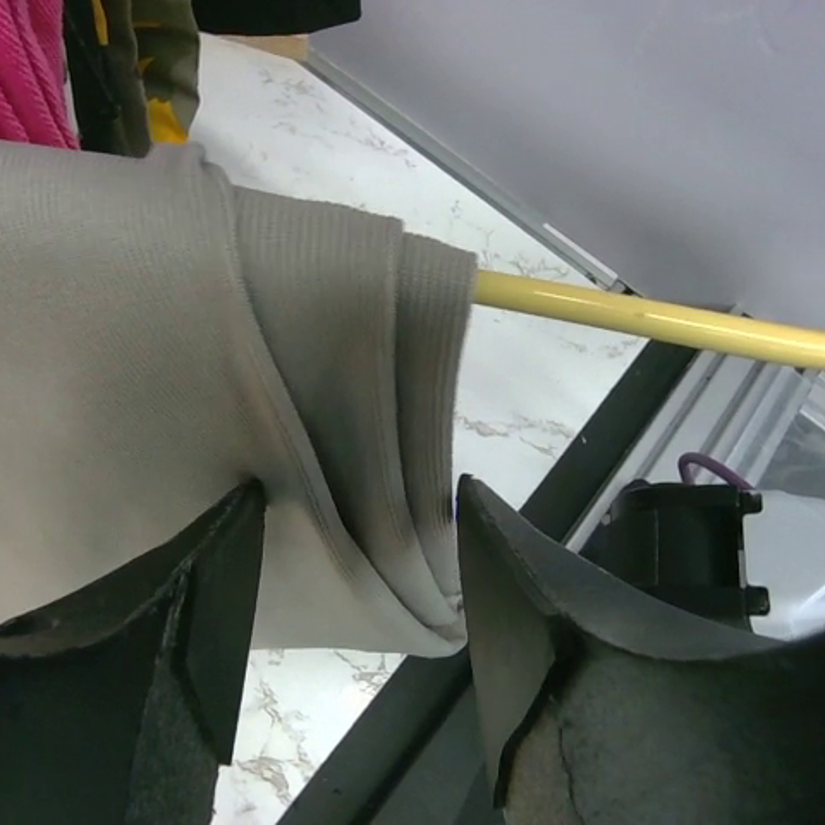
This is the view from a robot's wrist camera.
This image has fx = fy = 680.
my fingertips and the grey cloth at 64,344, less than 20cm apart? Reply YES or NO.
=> YES
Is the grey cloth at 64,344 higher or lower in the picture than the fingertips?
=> higher
